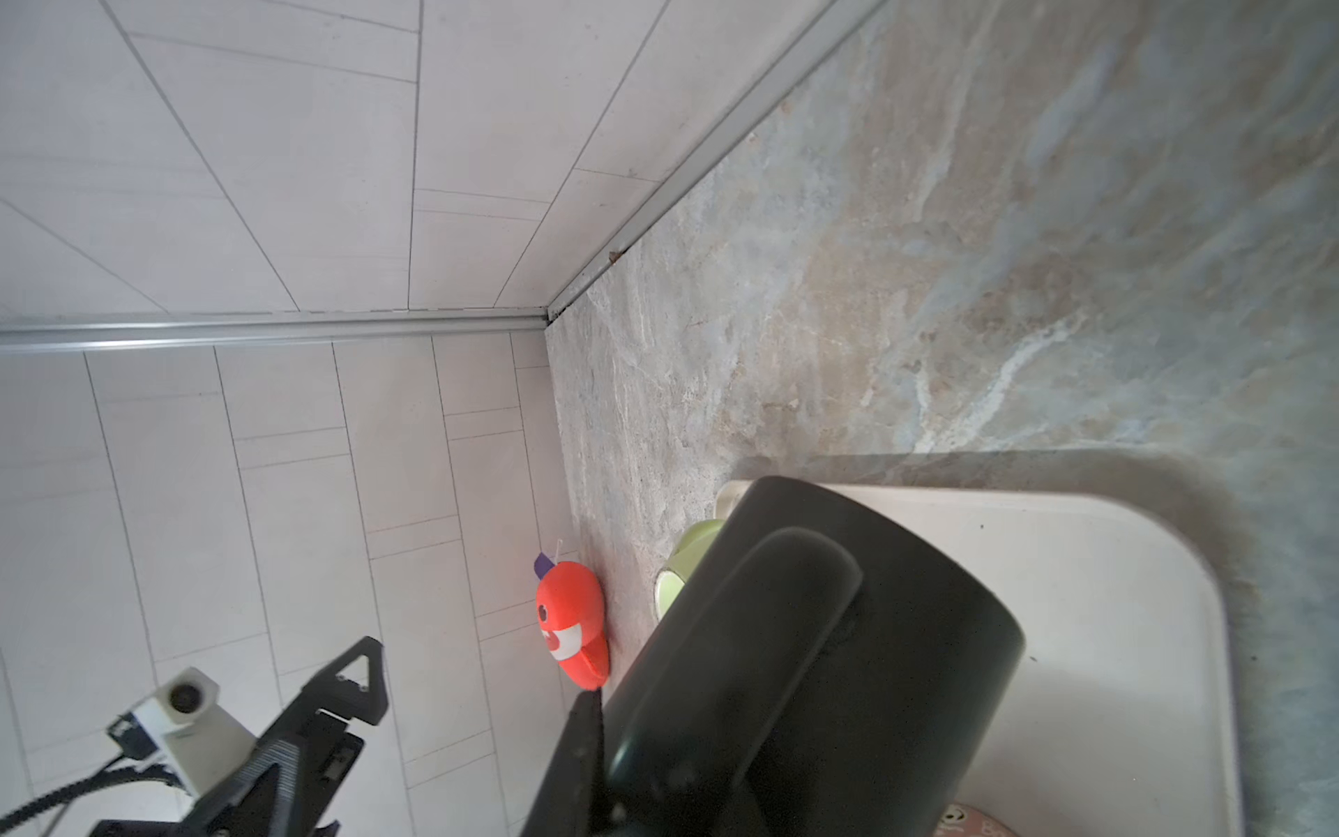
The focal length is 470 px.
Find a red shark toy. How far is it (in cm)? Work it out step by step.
Location: (569, 600)
Endpoints: (539, 624), (603, 618)
Size in the image = √((603 − 539)² + (624 − 618)²) = 64 px
True size ≈ 8.6 cm
Distance from the camera = focal length × true size ÷ size in the image = 470 × 8.6 ÷ 64 = 63.2 cm
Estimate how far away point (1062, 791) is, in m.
0.206
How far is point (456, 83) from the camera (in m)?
0.277
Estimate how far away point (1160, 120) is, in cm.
15.7
